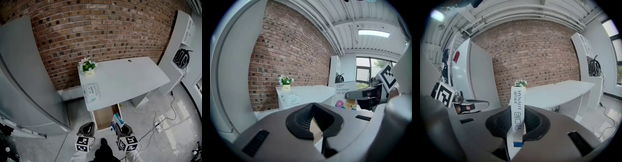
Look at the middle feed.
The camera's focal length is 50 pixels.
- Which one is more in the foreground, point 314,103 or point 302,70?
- point 314,103
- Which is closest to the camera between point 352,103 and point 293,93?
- point 352,103
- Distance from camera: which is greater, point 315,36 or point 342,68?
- point 342,68
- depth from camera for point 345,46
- about 2075 mm
